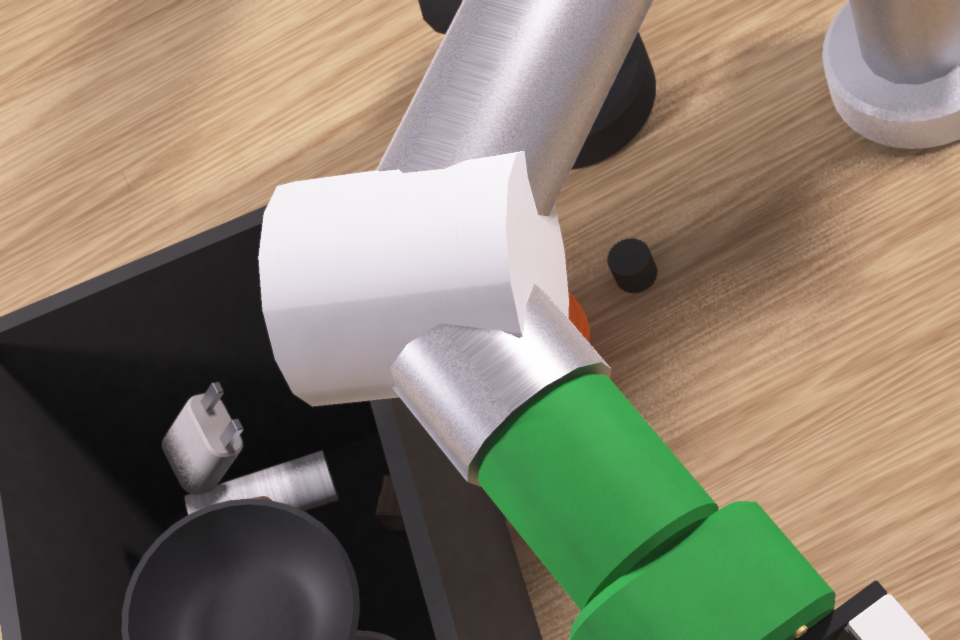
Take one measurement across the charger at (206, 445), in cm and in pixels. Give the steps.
True span ≈ 4.0 cm
Endpoints: (185, 405), (222, 476)
Span in pixels = √((222 − 185)² + (476 − 405)²) = 80 px
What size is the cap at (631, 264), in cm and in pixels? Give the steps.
True span ≈ 3.1 cm
Endpoints: (620, 241), (644, 290)
Span in pixels = √((644 − 620)² + (290 − 241)²) = 55 px
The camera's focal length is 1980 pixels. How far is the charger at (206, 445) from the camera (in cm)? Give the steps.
Distance = focal length × true span / span in pixels = 1980 × 4.0 / 80 = 99.0 cm
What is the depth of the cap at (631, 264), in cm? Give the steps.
Distance = focal length × true span / span in pixels = 1980 × 3.1 / 55 = 111.6 cm
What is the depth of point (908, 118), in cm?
110.1
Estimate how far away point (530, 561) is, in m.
1.07
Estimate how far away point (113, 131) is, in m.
1.32
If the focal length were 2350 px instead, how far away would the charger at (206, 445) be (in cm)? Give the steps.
Distance = focal length × true span / span in pixels = 2350 × 4.0 / 80 = 117.5 cm
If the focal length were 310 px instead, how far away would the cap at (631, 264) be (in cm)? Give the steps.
Distance = focal length × true span / span in pixels = 310 × 3.1 / 55 = 17.5 cm
